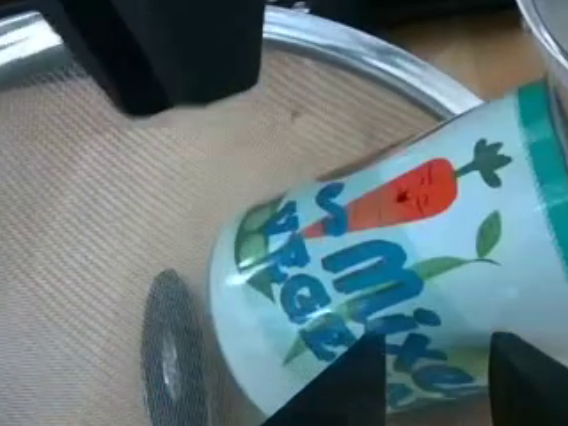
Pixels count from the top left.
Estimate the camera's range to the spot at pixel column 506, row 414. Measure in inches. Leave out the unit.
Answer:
3.4
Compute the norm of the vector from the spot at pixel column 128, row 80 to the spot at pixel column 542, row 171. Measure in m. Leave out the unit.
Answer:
0.071
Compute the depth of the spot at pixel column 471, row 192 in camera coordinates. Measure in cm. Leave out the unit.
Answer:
10.6
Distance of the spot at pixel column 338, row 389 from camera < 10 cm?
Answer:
Yes.
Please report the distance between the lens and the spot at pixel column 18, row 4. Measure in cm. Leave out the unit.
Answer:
36.7
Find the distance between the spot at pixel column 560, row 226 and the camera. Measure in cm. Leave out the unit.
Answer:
9.7
